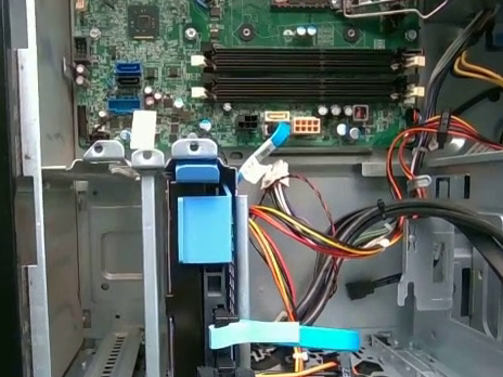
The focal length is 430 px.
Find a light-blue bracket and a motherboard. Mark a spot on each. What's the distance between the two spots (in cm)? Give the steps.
Light-blue bracket: pixel (244, 332), depth ≈ 16.1 cm
Motherboard: pixel (230, 44), depth ≈ 29.8 cm
Offset across the image ≈ 16.5 cm
Depth offset = 29.8 - 16.1 = 13.7 cm
Distance = sqrt(offset across the image^2 + depth offset^2) = sqrt(16.5^2 + 13.7^2) = 21.4 cm
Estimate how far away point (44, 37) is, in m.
0.238
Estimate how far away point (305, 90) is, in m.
0.297
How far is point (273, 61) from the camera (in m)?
0.294
